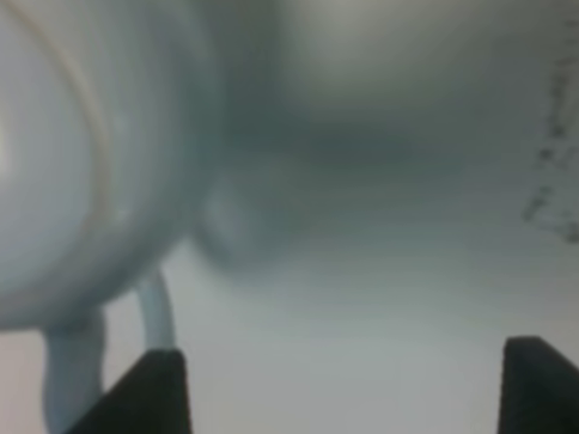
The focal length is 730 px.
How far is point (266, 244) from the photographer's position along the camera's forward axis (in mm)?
177

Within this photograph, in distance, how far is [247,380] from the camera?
7.58 inches

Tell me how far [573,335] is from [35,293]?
131 millimetres

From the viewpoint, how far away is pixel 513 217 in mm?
172

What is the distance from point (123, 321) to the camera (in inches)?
7.41

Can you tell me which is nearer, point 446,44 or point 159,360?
point 159,360

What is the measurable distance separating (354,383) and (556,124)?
8.2 centimetres

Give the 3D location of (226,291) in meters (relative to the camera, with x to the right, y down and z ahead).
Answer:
(-0.016, 0.018, 0.183)

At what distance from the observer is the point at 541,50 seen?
15.6 centimetres

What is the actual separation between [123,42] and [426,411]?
120 mm

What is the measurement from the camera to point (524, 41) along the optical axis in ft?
0.51

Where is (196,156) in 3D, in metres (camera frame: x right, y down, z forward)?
(-0.021, -0.014, 0.168)

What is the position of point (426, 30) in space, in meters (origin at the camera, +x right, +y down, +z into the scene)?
(0.030, -0.040, 0.156)

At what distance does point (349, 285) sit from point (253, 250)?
0.083 ft

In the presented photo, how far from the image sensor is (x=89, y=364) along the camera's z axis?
0.635ft

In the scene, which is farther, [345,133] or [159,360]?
[345,133]

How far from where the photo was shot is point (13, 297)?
17.3 centimetres

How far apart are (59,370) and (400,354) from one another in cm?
8.9

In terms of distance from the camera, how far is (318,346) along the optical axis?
0.615ft

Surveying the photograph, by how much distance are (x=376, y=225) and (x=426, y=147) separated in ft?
0.07

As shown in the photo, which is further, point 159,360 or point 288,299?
point 288,299
